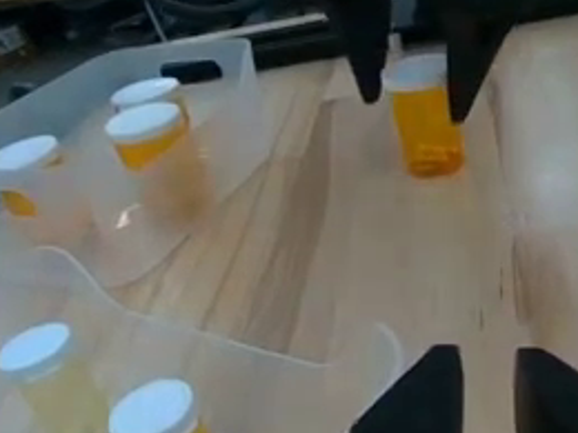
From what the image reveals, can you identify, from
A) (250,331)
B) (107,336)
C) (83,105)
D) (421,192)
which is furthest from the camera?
(83,105)

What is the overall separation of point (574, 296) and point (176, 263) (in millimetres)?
236

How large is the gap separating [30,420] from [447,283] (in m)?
0.205

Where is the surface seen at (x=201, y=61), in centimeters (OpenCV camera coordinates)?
(-6.6, -12.3, 60.7)

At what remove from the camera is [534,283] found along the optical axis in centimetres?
33.3

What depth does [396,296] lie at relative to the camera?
1.168ft

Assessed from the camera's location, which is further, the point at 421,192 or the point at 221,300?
the point at 421,192

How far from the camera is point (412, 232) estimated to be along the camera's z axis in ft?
1.330

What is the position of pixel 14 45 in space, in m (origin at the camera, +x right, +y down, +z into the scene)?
(-1.331, -0.845, 3.980)

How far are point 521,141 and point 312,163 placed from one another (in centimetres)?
14.7

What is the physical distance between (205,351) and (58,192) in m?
0.146

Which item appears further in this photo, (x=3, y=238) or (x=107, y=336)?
(x=3, y=238)

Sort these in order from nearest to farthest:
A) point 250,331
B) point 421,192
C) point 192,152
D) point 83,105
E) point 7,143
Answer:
1. point 250,331
2. point 421,192
3. point 192,152
4. point 7,143
5. point 83,105

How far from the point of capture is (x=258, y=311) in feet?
1.240

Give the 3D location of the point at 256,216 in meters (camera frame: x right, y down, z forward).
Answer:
(-0.018, 0.000, 0.472)

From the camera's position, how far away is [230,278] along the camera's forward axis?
415mm

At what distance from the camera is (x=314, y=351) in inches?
13.22

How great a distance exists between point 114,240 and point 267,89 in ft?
0.899

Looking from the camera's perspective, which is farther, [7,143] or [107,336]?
[7,143]

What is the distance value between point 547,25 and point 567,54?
86 mm

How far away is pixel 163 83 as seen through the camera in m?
0.523

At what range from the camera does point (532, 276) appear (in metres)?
0.337

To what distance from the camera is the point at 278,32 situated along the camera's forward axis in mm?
779
